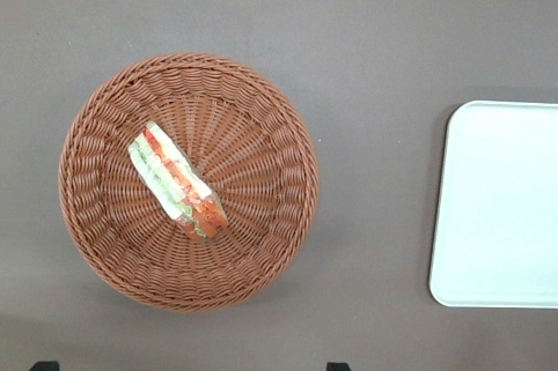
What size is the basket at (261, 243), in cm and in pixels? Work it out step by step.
Physical size ≈ 29.2 cm
Opposite edges: (58, 182), (317, 182)
Apparent size = 317 − 58 = 259 px
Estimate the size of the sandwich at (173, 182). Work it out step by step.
Physical size ≈ 14.2 cm
Opposite edges: (137, 136), (215, 234)
Apparent size = √((215 − 137)² + (234 − 136)²) = 125 px
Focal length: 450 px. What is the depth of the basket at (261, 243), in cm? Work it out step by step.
Distance = focal length × physical size ÷ apparent size = 450 × 29.2 ÷ 259 = 50.7 cm
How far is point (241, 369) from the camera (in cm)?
61.2
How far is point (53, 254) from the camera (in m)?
0.575
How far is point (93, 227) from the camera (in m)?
0.533
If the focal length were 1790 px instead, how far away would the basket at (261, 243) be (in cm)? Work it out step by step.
Distance = focal length × physical size ÷ apparent size = 1790 × 29.2 ÷ 259 = 201.8 cm
